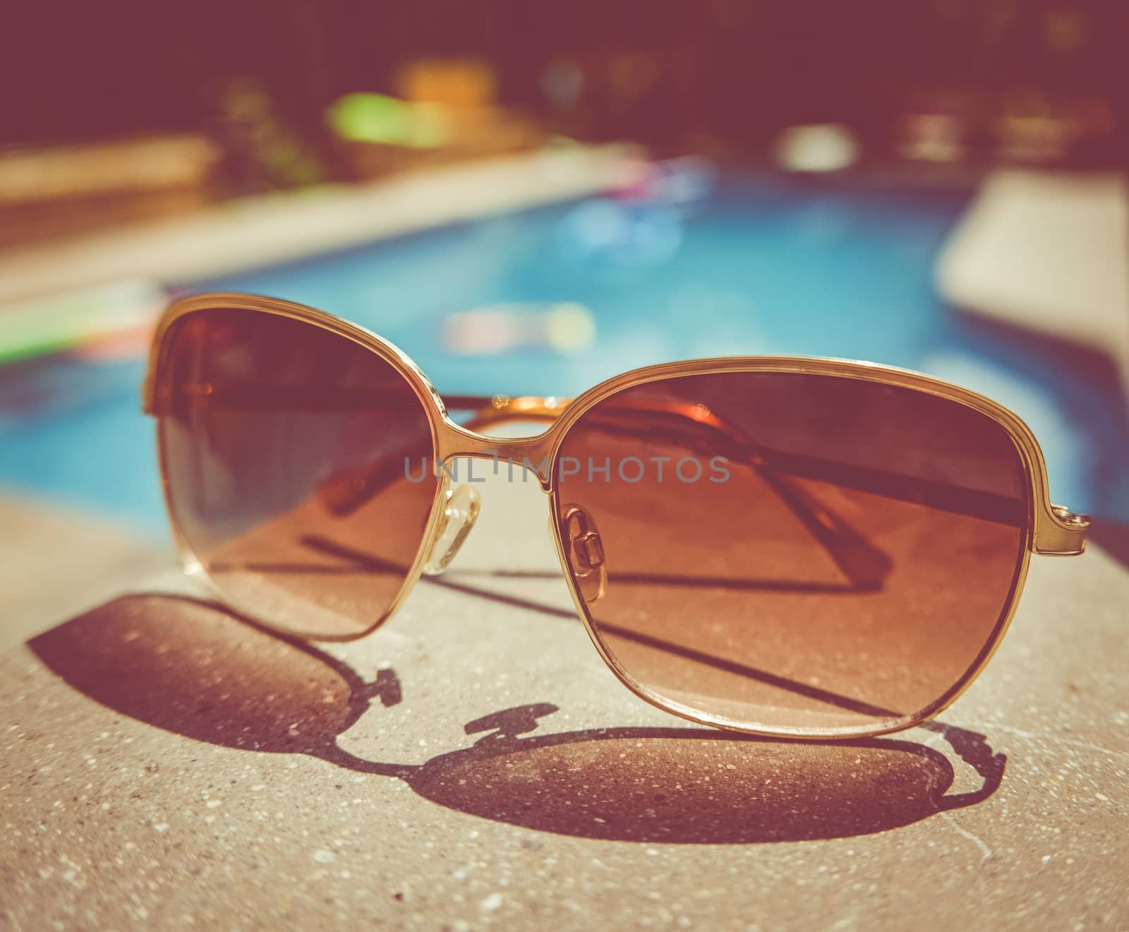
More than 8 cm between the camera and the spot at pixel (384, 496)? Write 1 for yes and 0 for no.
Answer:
1
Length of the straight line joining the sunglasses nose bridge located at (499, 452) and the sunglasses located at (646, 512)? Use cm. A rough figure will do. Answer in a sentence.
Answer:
The estimated distance from the sunglasses located at (646, 512) to the sunglasses nose bridge located at (499, 452) is 2 cm.
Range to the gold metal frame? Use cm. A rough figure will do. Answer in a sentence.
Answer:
The z-distance from the camera to the gold metal frame is 15 cm.
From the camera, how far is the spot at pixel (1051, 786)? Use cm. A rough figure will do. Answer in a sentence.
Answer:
The depth of the spot at pixel (1051, 786) is 13 cm.
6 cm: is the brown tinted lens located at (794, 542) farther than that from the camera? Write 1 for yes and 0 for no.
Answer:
1
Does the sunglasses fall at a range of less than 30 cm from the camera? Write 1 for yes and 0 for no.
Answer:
1
